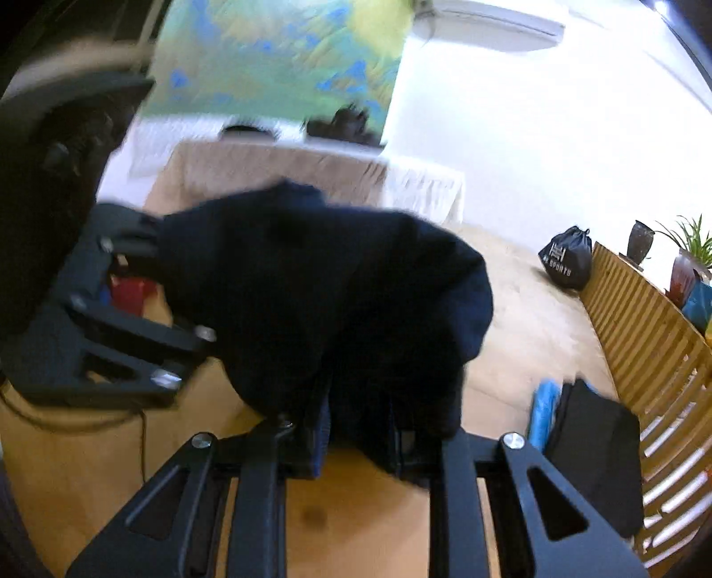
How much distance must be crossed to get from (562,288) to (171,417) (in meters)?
1.182

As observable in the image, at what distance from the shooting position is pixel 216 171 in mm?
519

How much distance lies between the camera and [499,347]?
18.12 inches

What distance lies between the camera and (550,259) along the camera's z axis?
83.4 centimetres

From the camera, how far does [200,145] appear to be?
20.19 inches

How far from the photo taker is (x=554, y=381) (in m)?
0.393

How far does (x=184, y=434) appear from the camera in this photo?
0.246m

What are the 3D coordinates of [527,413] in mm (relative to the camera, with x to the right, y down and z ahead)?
(264, 171, 330)

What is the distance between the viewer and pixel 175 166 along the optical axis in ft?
1.851

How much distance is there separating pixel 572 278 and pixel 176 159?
135.3 centimetres

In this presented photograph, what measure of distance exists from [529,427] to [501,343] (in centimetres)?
19.5

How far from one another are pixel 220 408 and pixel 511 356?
486 millimetres

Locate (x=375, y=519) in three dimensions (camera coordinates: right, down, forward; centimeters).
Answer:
(2.1, 22.1, 21.2)

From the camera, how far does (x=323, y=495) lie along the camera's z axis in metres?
0.231

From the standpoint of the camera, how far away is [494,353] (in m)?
0.445

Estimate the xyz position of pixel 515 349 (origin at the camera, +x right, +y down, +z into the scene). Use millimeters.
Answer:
(313, 95, 462)

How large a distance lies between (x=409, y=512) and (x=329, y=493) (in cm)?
8.8
